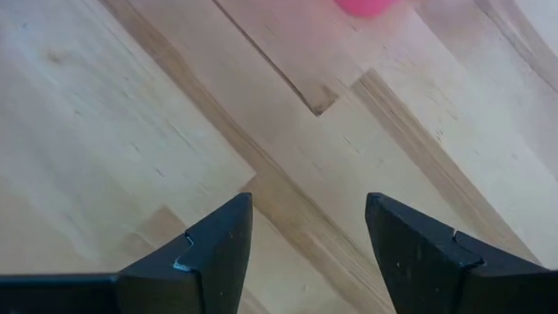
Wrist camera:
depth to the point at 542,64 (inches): 7.4
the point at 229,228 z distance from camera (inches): 3.0
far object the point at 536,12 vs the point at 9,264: point at 536,12
